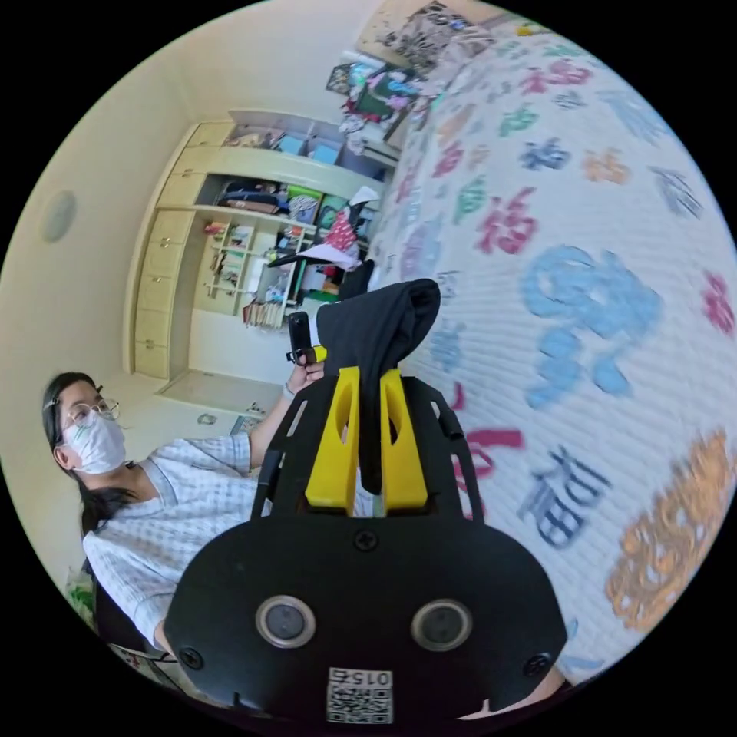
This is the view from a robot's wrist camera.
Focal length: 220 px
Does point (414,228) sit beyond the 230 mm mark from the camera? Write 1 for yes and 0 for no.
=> 1
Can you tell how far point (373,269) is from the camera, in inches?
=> Roughly 27.4 in.
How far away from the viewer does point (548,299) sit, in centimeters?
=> Roughly 16.9 cm from the viewpoint.
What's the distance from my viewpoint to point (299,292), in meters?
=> The depth is 2.358 m.
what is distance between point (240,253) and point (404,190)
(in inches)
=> Straight line: 97.7 in.
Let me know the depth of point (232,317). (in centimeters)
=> Roughly 254.5 cm from the viewpoint.
